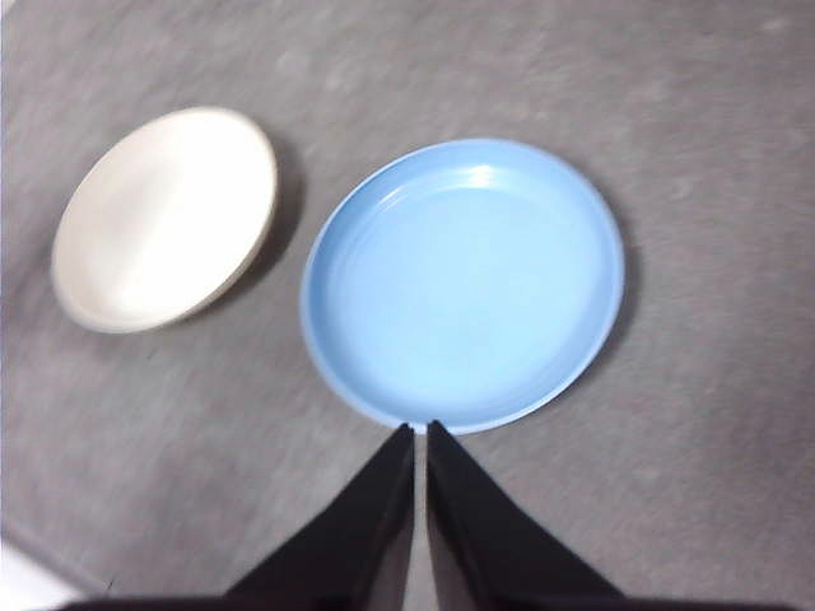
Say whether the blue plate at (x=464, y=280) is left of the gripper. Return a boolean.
false

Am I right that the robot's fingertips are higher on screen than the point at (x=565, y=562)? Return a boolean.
True.

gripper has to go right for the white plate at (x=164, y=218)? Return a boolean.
false

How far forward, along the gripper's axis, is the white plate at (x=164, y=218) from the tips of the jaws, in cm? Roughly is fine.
37cm ahead.

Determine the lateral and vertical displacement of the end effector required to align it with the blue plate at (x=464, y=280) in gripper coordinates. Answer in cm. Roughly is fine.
It's 3cm to the right and 5cm down.

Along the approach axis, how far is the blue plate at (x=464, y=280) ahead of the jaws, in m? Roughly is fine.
The blue plate at (x=464, y=280) is 0.25m ahead.

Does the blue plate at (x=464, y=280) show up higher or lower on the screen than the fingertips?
In the image, the blue plate at (x=464, y=280) appears higher than the fingertips.

